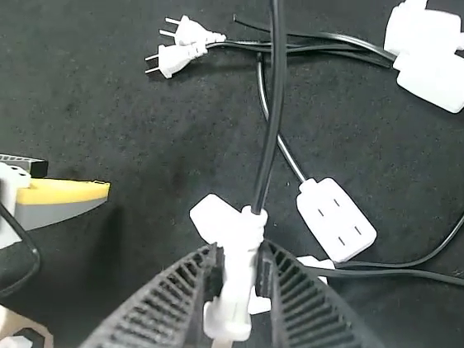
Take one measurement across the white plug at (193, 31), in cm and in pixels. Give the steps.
Real size ≈ 2.0 cm
Endpoints: (187, 44), (198, 23)
Apparent size = sqrt((198 - 187)^2 + (44 - 23)^2) = 24 px
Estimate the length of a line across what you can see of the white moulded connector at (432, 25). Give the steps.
Real size ≈ 5.2 cm
Endpoints: (386, 27), (460, 24)
Apparent size = sqrt((460 - 386)^2 + (27 - 24)^2) = 74 px
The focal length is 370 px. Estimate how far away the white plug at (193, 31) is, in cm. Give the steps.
Distance = focal length * real size / apparent size = 370 * 2.0 / 24 = 30.8 cm
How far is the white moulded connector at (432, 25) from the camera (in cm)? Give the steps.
Distance = focal length * real size / apparent size = 370 * 5.2 / 74 = 26.0 cm
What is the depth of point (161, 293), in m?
0.100
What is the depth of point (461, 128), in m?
0.255
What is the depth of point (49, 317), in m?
0.254
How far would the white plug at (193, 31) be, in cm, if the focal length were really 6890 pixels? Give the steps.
Distance = focal length * real size / apparent size = 6890 * 2.0 / 24 = 574.2 cm
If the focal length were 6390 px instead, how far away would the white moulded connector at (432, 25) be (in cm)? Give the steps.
Distance = focal length * real size / apparent size = 6390 * 5.2 / 74 = 449.0 cm
